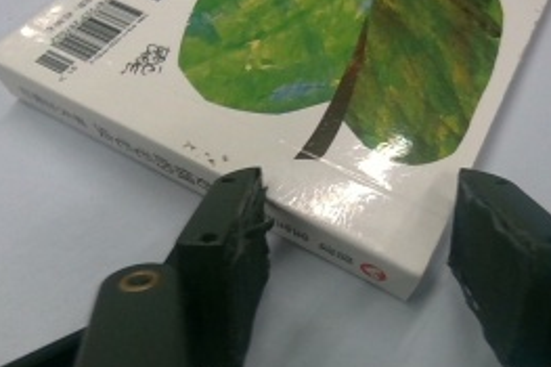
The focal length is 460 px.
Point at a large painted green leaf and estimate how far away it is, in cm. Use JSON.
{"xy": [338, 32], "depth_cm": 13.3}
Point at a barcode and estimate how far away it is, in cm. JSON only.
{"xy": [91, 32], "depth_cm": 12.8}
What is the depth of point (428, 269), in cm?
11.4
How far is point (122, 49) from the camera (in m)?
0.13
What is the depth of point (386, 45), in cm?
13.2
